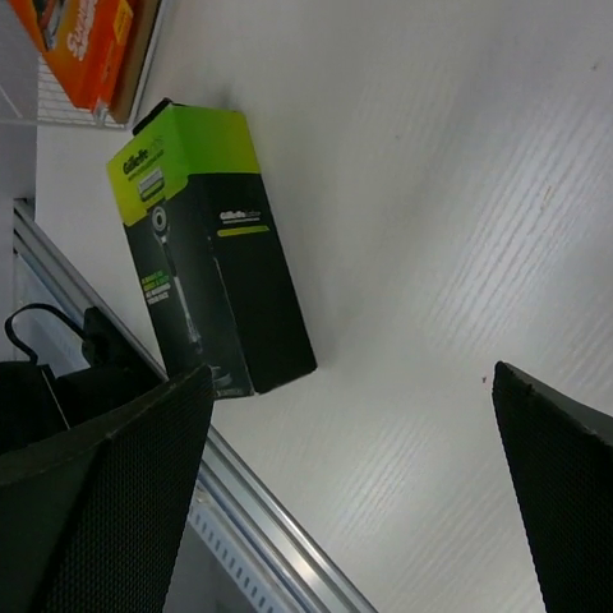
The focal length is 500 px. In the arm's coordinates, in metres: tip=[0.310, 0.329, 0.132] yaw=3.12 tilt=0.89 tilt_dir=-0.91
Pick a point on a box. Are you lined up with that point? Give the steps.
Box: pixel (187, 179)
Spot straight below the gripper: (508, 305)
Error right in the picture ≈ -0.180 m
Error up in the picture ≈ 0.064 m
Picture right, in the arm's axes = (cos(yaw), sin(yaw)) = (cos(3.12), sin(3.12)) = (-1.000, 0.022)
Picture up, in the arm's axes = (-sin(yaw), cos(yaw)) = (-0.022, -1.000)
Move = error right · picture right + error up · picture up = -0.180 · (-1.000, 0.022) + 0.064 · (-0.022, -1.000) = (0.179, -0.068) m
Goal = tip + move = (0.310, 0.329) + (0.179, -0.068) = (0.489, 0.261) m
Distance to move = √(0.179² + (-0.068)²) = 0.191 m
Lined up (within 0.02 m)? 0.191 ≥ 0.02, so no
